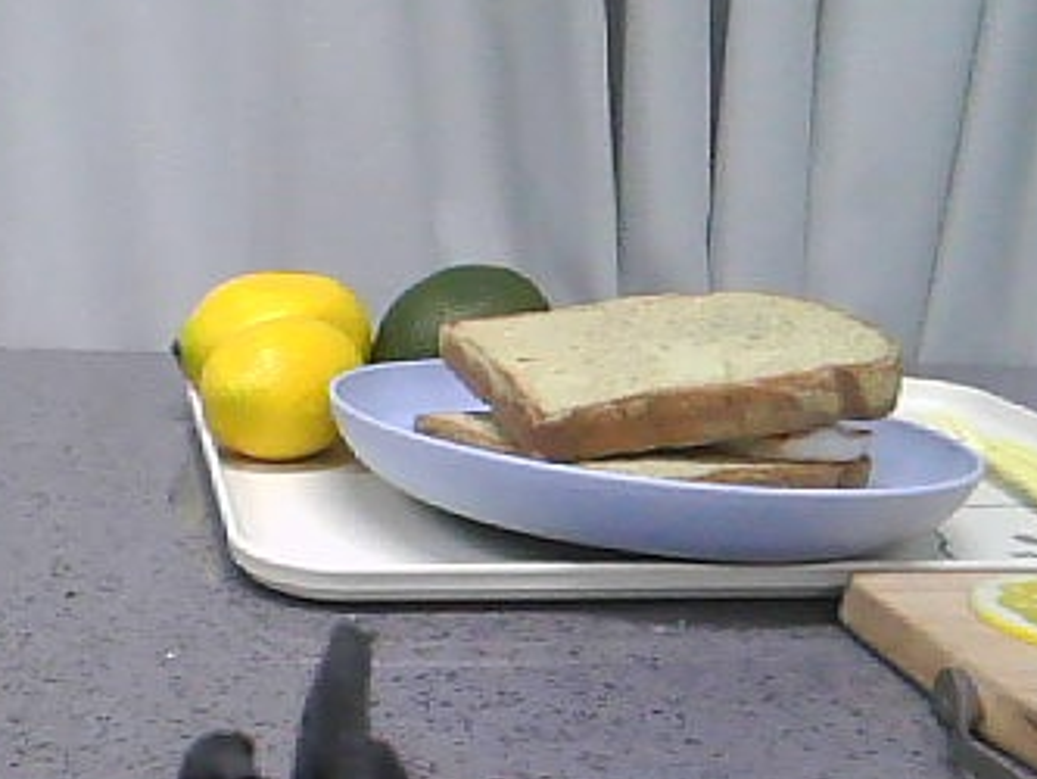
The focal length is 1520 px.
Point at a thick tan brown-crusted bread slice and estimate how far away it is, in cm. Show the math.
Location: (627, 375)
Edge pixels: (481, 395), (892, 339)
Size in the image = √((892 − 481)² + (395 − 339)²) = 415 px
Real size ≈ 14.2 cm
Depth = focal length × real size / size in the image = 1520 × 14.2 / 415 = 52.0 cm
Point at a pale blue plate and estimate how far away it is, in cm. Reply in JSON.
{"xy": [854, 531], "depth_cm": 46.2}
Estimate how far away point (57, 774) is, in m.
0.35
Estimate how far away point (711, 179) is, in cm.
81.8
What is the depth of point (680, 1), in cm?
77.2
